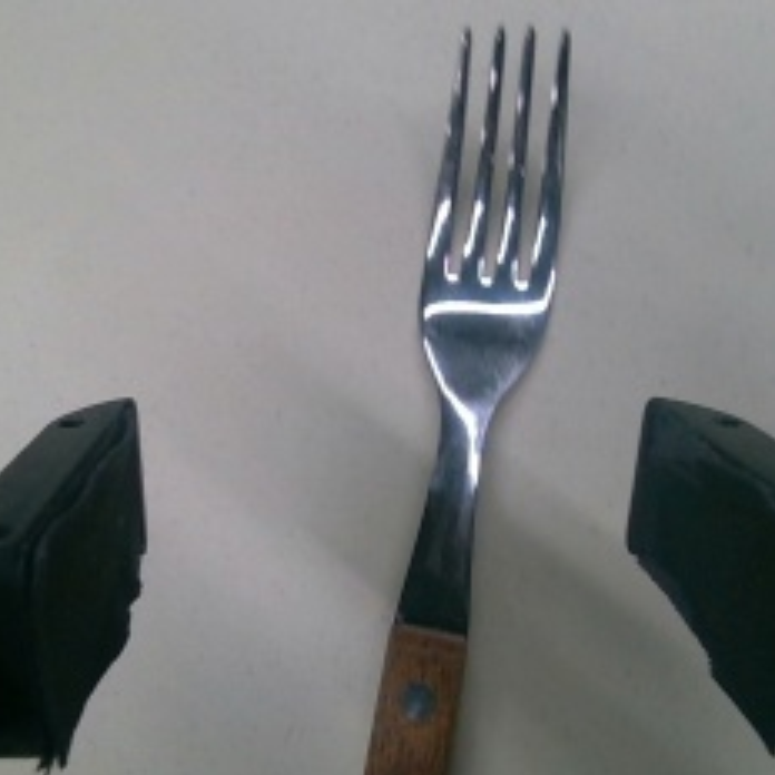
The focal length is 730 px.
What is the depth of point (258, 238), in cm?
15.4
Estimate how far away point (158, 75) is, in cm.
16.6
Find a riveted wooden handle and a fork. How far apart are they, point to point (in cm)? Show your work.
Riveted wooden handle: pixel (425, 663), depth ~ 13.1 cm
Fork: pixel (482, 308), depth ~ 14.0 cm
Offset in the image plane ~ 6.6 cm
Depth offset = 14.0 - 13.1 = 0.9 cm
Distance = sqrt(offset in the image plane**2 + depth offset**2) = sqrt(6.6**2 + 0.9**2) = 6.7 cm
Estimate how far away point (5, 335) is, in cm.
16.5
